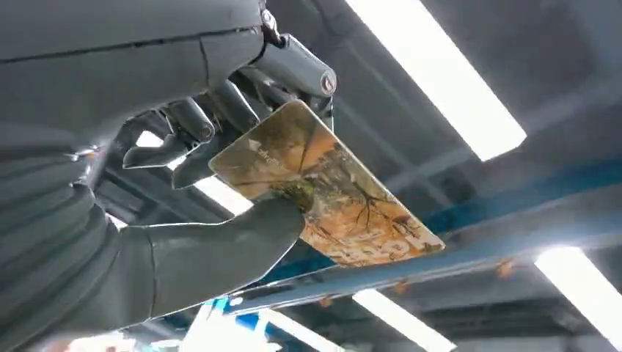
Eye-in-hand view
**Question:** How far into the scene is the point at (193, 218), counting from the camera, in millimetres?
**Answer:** 3441

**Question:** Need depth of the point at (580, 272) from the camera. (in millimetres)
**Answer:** 1930

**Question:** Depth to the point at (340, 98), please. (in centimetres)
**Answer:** 200.6

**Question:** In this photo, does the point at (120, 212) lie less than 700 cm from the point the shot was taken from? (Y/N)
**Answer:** Y.

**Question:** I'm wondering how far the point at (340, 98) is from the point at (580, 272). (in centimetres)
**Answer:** 183.5

